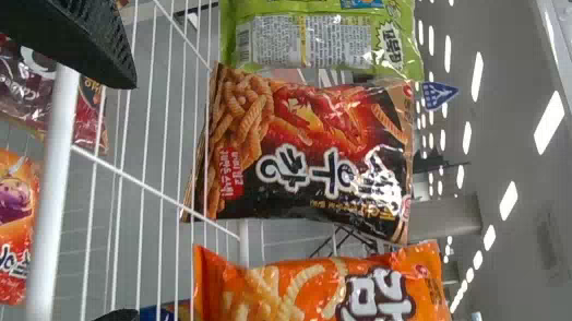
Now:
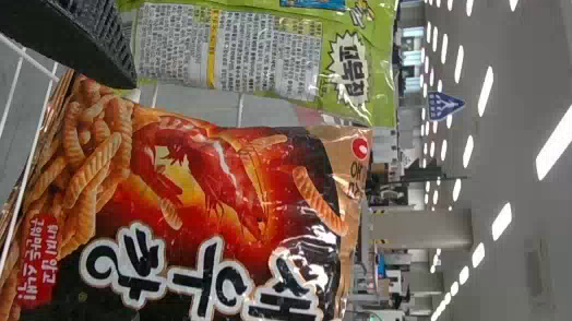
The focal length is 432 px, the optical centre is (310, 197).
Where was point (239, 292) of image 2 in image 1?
[351, 178]
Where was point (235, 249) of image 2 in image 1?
[345, 153]
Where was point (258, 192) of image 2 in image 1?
[352, 120]
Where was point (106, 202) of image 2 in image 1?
[264, 135]
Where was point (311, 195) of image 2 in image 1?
[384, 120]
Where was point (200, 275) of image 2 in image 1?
[327, 170]
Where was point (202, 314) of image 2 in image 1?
[332, 192]
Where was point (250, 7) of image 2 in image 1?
[323, 11]
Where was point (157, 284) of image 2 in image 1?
[304, 177]
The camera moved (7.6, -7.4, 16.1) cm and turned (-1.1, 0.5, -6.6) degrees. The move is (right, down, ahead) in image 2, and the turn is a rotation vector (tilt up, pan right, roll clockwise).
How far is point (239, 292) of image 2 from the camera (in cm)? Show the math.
Same point in image 1: (351, 178)
Lens distortion: small
Corrected for the turn = (351, 178) rotated by (1.1, -0.5, 6.6) degrees = (350, 174)
Shift in y = 174 - 292 = -118 px
Pixels from centre = 174 - 197 = -23 px
Depth = (focal length * move down - pixels from centre * move ahead) / shift = (432 * (-7.4) - (-23) * 16.1) / (-118) = (-3196.8 - (-370.3)) / (-118) = -2826.5 / (-118) = 24.0 cm
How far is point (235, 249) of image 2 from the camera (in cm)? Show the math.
Same point in image 1: (345, 153)
Lens distortion: small
Corrected for the turn = (345, 153) rotated by (1.1, -0.5, 6.6) degrees = (347, 149)
Shift in x = 347 - 235 = 112 px
Pixels from centre = 347 - 310 = 37 px
Depth = (focal length * move right - pixels from centre * move ahead) / shift = (432 * 7.6 - 37 * 16.1) / 112 = (3283.2 - 595.7) / 112 = 2687.5 / 112 = 24.0 cm
